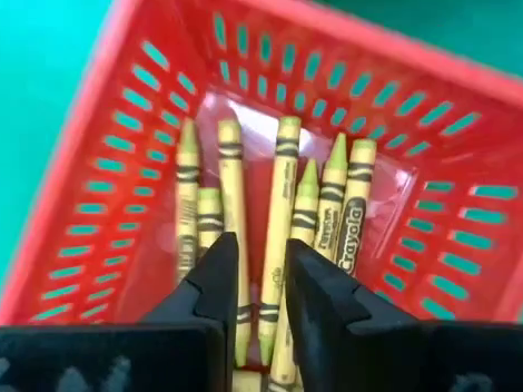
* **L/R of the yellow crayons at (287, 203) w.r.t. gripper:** right
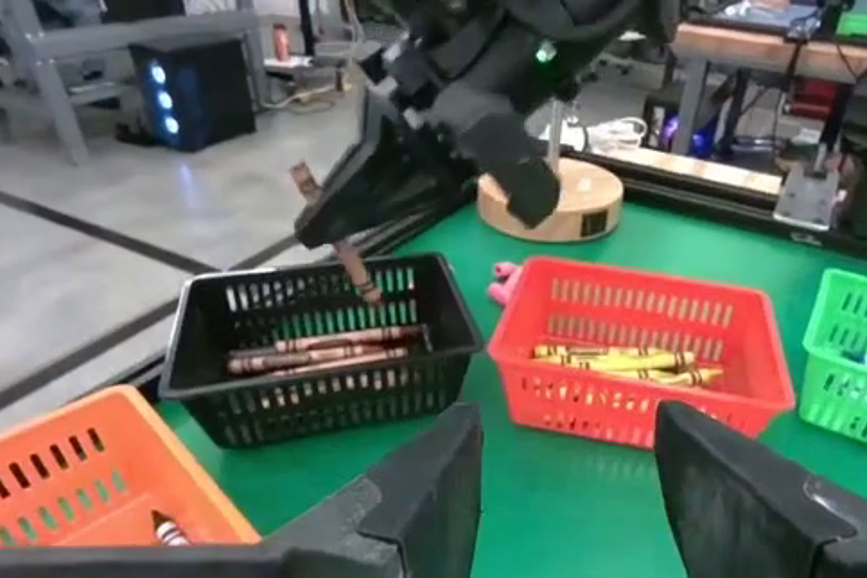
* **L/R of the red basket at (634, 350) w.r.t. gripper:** right
